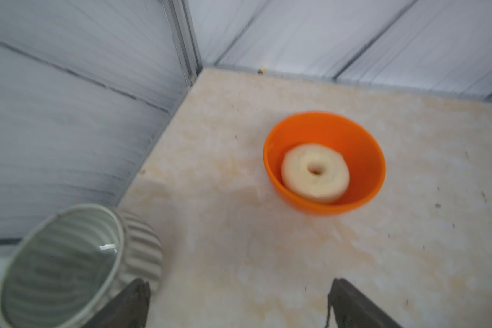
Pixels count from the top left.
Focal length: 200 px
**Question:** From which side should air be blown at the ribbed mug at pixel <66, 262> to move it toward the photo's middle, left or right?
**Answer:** Left.

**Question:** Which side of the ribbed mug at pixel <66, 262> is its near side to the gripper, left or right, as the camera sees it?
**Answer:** Right.

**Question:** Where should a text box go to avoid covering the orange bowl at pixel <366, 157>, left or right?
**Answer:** Left.

